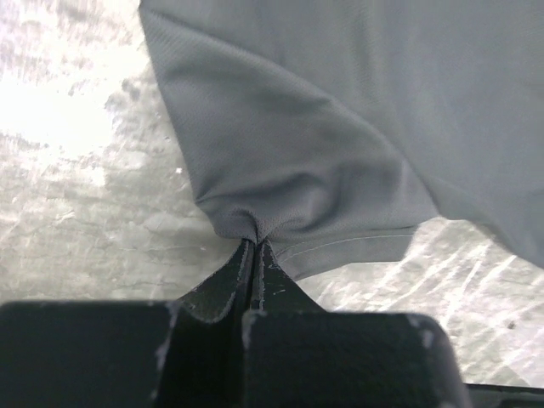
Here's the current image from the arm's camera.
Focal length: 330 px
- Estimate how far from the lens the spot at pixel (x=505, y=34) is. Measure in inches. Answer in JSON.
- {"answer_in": 6.9}
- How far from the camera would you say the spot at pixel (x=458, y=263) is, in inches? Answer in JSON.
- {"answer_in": 9.5}
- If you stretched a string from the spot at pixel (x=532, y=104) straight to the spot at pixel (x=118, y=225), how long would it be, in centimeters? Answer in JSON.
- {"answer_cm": 24.2}
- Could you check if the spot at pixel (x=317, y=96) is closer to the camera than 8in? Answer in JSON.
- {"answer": true}
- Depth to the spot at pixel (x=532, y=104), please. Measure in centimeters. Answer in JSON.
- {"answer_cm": 19.6}
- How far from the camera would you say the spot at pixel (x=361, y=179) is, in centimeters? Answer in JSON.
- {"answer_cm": 18.2}
